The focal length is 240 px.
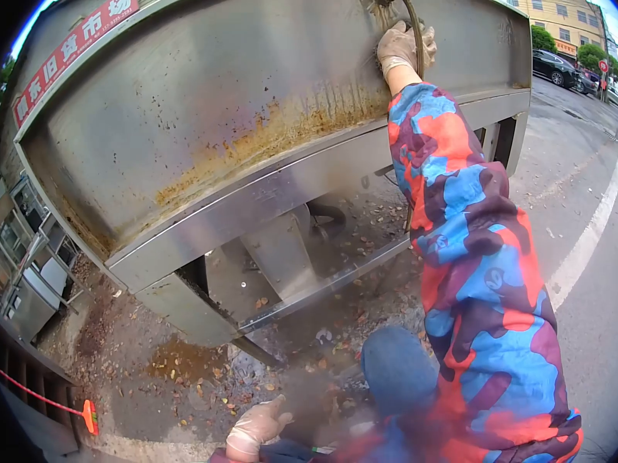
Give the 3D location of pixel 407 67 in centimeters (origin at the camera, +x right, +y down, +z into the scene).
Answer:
(14.6, -25.2, 27.3)

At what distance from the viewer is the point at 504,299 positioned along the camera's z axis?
115 mm

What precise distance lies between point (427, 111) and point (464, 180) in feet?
0.36

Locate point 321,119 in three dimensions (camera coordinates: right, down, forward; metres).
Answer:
(0.018, -0.190, 0.366)

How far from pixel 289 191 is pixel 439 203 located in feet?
0.80

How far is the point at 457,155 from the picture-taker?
187 mm

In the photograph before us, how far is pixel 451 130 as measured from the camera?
19.1cm

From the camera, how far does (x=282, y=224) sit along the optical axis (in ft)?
1.38

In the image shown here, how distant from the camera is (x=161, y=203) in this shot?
0.34m

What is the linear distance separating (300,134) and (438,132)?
0.23 meters

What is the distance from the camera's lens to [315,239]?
61.5cm

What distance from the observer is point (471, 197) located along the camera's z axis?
16.7cm

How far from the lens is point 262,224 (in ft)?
1.31

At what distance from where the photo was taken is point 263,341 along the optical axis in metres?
0.98

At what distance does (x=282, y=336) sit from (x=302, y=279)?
0.54 metres

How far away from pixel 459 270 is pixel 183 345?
52.89 inches

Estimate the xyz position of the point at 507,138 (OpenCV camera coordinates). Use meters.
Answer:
(0.705, -0.339, 0.571)

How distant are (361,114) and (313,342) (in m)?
0.88
